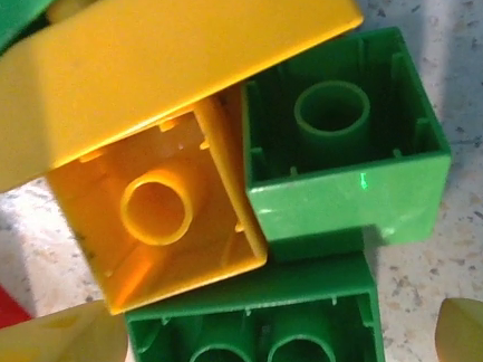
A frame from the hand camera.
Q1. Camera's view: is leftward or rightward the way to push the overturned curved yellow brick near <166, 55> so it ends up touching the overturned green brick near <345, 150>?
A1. rightward

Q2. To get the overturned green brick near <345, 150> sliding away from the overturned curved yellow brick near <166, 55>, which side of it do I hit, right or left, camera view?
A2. left

